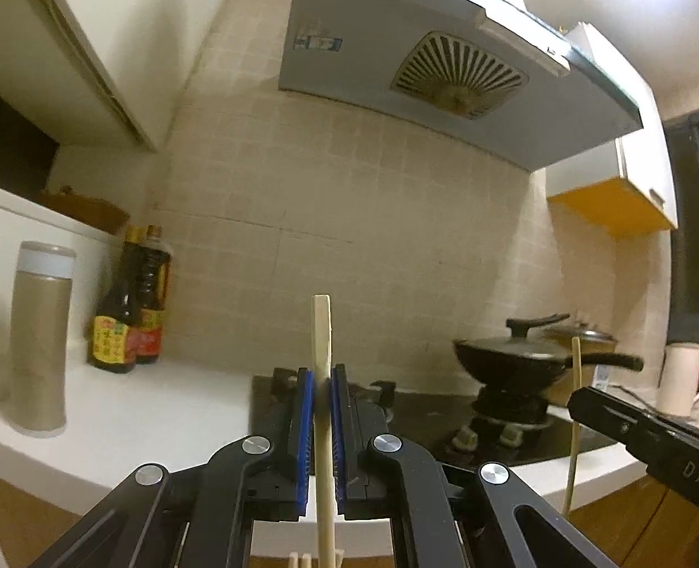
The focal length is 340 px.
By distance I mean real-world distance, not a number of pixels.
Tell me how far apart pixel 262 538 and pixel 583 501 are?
1.544 feet

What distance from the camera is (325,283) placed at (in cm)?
86.9

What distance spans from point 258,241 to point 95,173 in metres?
0.495

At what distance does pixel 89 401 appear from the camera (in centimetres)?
35.3

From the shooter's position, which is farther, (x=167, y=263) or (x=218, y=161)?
(x=218, y=161)

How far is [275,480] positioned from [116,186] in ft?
2.961

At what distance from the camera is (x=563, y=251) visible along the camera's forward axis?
3.607 ft

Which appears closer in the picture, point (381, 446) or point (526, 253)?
point (381, 446)

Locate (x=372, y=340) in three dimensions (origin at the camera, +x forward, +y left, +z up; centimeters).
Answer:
(89.7, -6.0, -14.8)

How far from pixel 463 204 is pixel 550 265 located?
0.424m

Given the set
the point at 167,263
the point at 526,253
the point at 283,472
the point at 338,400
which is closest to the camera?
the point at 283,472

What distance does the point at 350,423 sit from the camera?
9.2 cm

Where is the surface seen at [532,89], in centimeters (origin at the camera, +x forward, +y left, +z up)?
(66.5, -46.4, 48.5)

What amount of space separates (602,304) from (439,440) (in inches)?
45.57

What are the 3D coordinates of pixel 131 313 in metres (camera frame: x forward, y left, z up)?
(0.529, 0.393, -0.051)

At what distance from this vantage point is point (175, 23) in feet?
1.769

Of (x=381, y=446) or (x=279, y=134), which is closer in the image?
(x=381, y=446)

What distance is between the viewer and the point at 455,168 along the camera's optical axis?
3.216ft

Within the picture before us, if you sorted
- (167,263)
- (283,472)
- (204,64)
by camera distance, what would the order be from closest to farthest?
(283,472) < (167,263) < (204,64)

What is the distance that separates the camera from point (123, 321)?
507 mm

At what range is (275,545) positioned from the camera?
23.9cm

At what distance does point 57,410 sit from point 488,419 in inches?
28.86

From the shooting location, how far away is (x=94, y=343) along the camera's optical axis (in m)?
0.490
